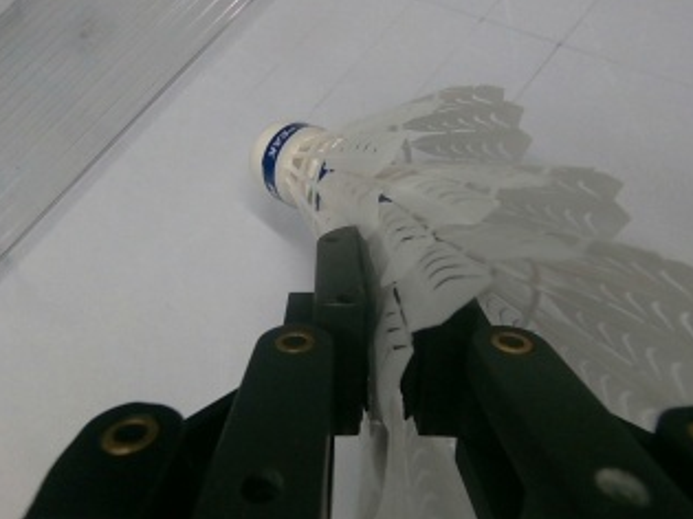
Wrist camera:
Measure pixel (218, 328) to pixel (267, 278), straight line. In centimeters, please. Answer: 2.2 centimeters
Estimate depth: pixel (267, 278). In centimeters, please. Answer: 15.4 centimeters
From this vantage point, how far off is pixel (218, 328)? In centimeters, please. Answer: 15.1 centimeters
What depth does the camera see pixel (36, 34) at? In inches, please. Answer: 9.9 inches
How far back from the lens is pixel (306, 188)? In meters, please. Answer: 0.129 meters
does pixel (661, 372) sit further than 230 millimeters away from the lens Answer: nope
